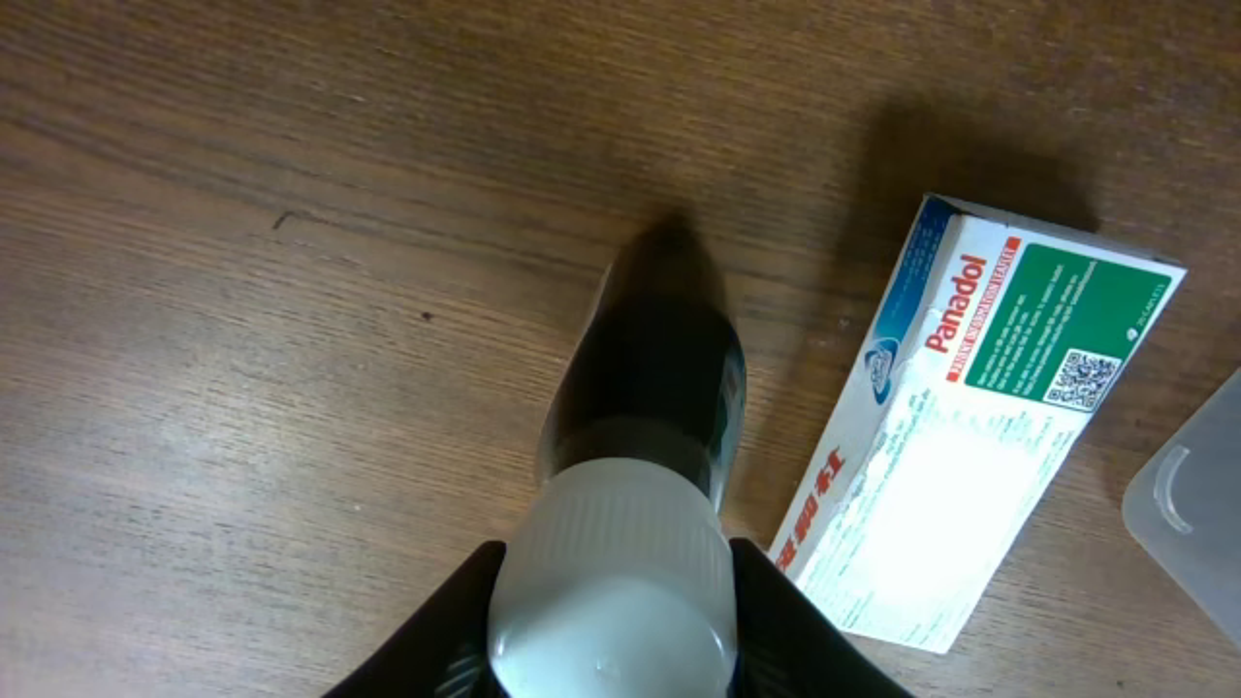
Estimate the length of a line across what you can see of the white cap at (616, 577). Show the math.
True size ≈ 2.8 cm
Edge pixels: (499, 577), (731, 577)
Size in the image = 731 − 499 = 232 px
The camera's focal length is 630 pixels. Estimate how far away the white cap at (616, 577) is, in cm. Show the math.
Distance from the camera = focal length × true size ÷ size in the image = 630 × 2.8 ÷ 232 = 7.6 cm
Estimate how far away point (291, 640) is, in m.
0.233
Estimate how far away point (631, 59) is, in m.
0.148
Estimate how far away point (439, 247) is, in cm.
16.9
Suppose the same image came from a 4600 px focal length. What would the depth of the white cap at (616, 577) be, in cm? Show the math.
Distance from the camera = focal length × true size ÷ size in the image = 4600 × 2.8 ÷ 232 = 55.5 cm
